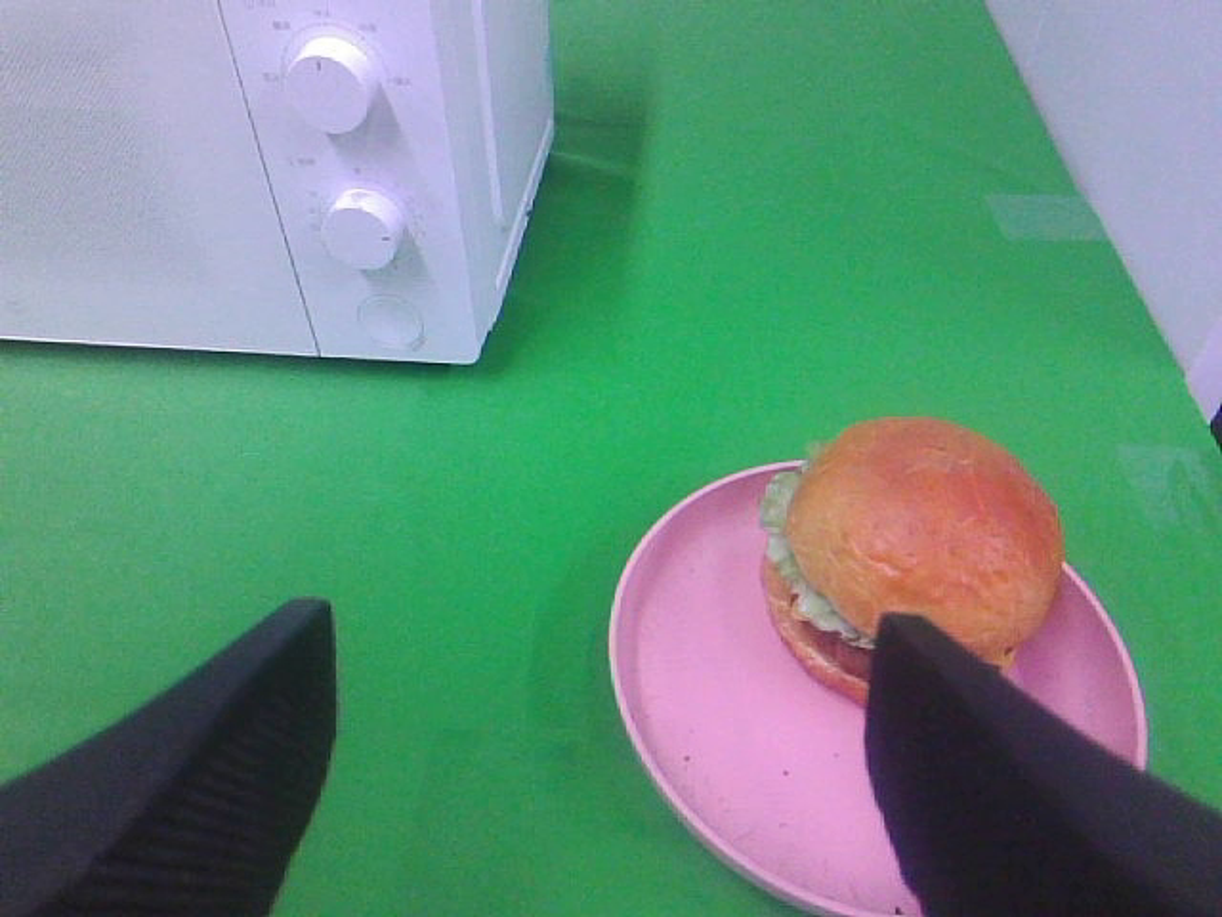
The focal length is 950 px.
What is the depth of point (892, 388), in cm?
54.1
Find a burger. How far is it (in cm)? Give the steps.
Position in the image: (917, 545)
Endpoints: (766, 588), (1059, 514)
Span in the image = √((1059 − 766)² + (588 − 514)²) = 302 px
Physical span ≈ 11.1 cm
Distance from the camera = focal length × physical span / span in the image = 950 × 11.1 / 302 = 34.9 cm
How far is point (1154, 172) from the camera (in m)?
0.591
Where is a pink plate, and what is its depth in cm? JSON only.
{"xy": [716, 717], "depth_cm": 38.7}
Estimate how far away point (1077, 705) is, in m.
0.379
